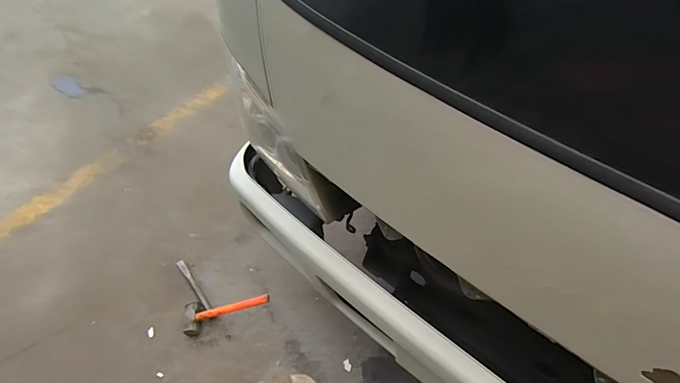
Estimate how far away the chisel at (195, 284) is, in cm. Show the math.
Opposite edges: (178, 260), (208, 309)
Actual size parallel to the image plane: about 21.6 cm
Size in the image = sqrt((208 - 178)^2 + (309 - 260)^2) = 57 px
Focal length: about 410 px
Depth = focal length * actual size / size in the image = 410 * 21.6 / 57 = 155.4 cm
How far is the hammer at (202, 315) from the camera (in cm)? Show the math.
Opposite edges: (185, 310), (269, 301)
Actual size parallel to the image plane: about 30.3 cm
Size in the image = sqrt((269 - 185)^2 + (310 - 301)^2) = 84 px
Depth = focal length * actual size / size in the image = 410 * 30.3 / 84 = 147.9 cm
